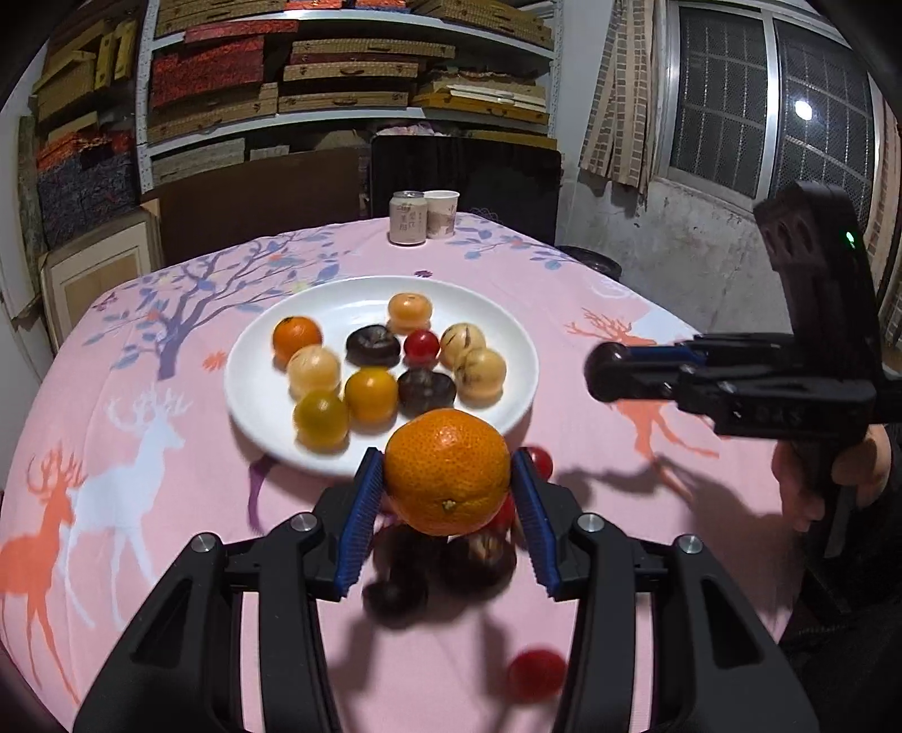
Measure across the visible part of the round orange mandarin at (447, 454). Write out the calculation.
Actual size ~ 4.6 cm
Edges: (447, 408), (447, 537)
Apparent size = 537 - 408 = 129 px
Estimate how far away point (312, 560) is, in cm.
6.6
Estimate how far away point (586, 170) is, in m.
1.477
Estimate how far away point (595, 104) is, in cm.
119.0
